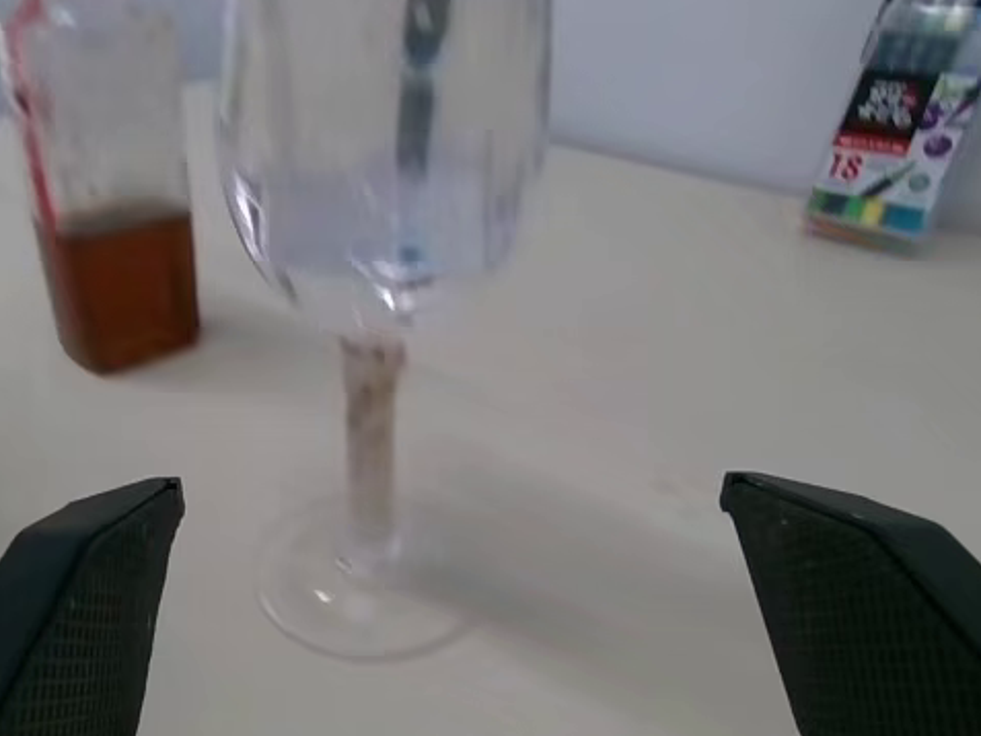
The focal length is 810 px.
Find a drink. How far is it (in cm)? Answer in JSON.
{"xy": [122, 272], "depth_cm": 32.6}
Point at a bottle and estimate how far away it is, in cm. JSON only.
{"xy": [93, 77], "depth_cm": 27.3}
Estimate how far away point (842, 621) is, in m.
0.078
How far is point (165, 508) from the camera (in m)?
0.096
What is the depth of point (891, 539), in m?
0.073
